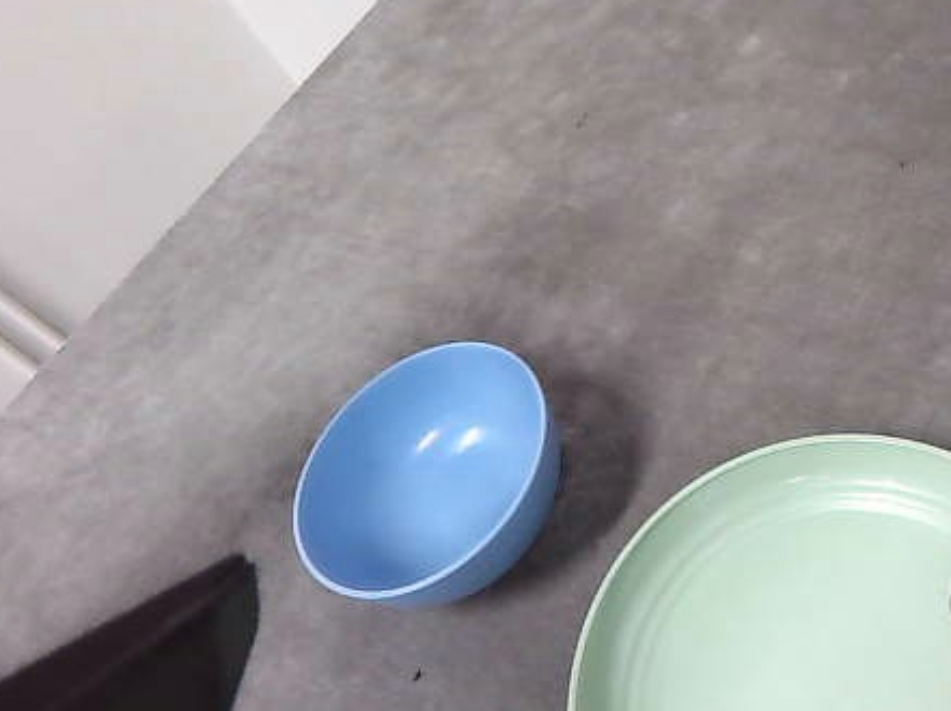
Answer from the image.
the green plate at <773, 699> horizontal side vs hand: Right.
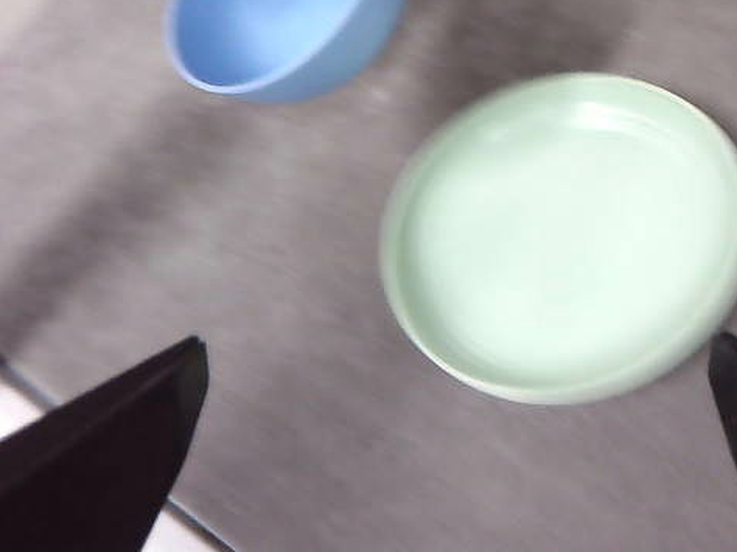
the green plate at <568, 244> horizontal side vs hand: Right.
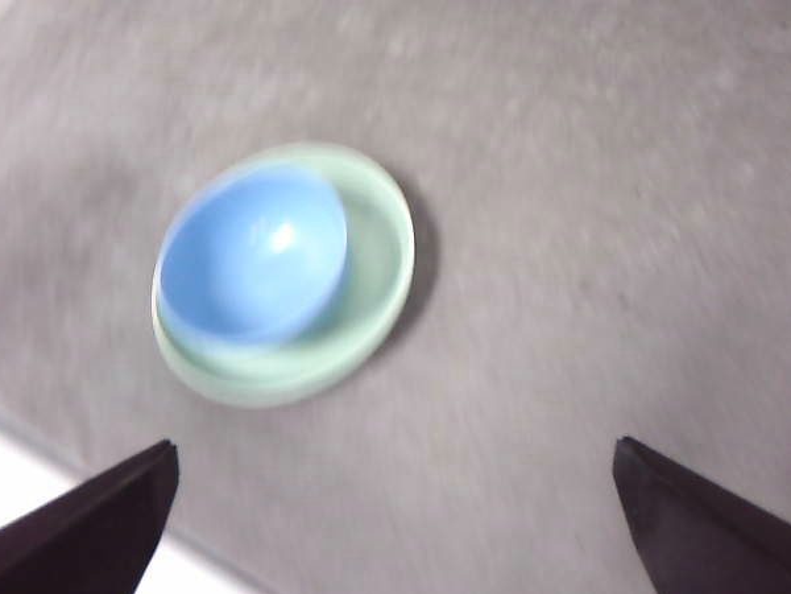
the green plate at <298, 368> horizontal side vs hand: Left.
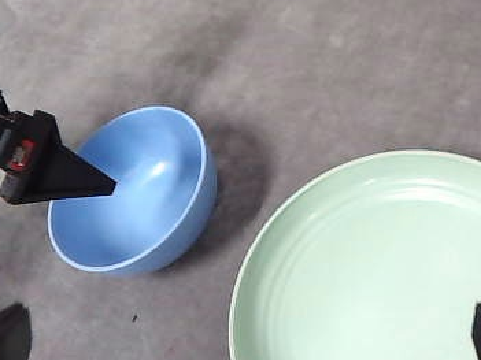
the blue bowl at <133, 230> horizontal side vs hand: Left.
